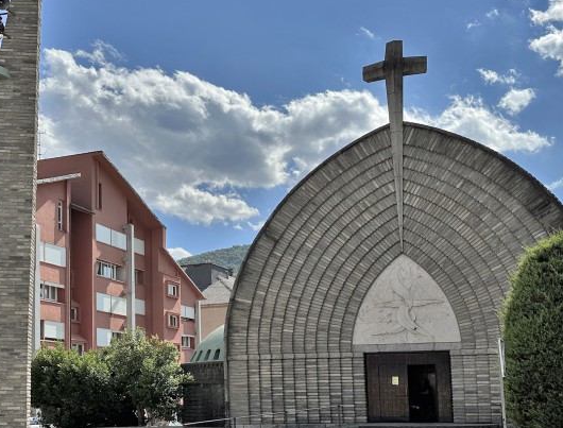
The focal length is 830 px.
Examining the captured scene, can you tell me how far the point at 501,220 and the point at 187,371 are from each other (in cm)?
1351

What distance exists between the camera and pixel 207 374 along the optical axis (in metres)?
31.1

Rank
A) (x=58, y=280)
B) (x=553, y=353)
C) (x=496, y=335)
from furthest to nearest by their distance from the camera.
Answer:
(x=58, y=280) > (x=496, y=335) > (x=553, y=353)

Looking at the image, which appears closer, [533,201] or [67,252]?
[533,201]

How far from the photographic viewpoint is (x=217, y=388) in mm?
30631

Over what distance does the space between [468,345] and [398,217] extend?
4.66 m

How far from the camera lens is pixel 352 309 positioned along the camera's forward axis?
27.6 metres

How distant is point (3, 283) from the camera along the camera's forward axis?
1810 centimetres

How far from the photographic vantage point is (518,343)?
1476cm

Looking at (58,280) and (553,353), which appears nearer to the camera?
(553,353)

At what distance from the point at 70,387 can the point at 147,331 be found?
28.2 meters

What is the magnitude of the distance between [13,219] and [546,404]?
1172cm

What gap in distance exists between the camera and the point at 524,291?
1500 centimetres

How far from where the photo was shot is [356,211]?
28.0 m

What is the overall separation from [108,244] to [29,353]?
35.9m

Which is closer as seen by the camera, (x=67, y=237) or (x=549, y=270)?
(x=549, y=270)

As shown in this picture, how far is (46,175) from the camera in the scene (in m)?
52.4

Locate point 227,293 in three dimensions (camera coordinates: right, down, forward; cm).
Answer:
(-463, 686, 7130)

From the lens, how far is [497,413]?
25.8 meters

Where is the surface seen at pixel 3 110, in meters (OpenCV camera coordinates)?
(-6.38, -2.36, 18.77)

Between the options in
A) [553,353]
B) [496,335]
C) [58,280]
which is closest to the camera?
[553,353]

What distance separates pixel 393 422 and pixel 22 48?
1627cm

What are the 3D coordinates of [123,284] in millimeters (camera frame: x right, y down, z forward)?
(-10506, 4670, 54895)
